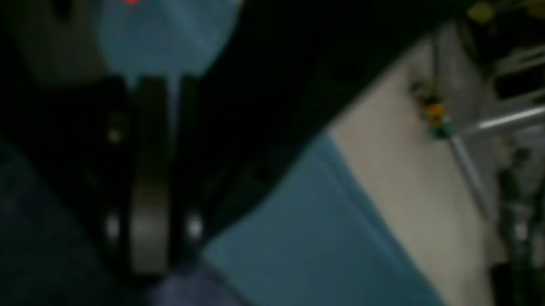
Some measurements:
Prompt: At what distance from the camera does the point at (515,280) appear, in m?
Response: 0.710m

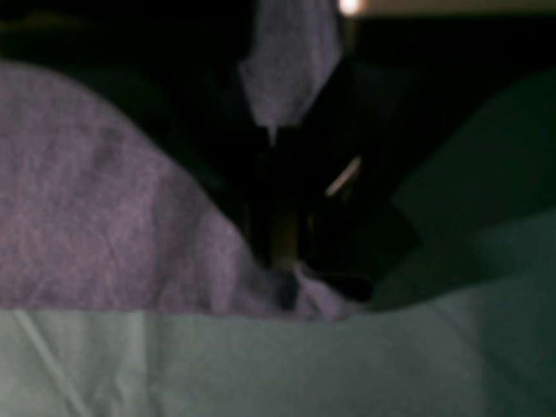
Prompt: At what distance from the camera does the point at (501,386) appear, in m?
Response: 0.094m

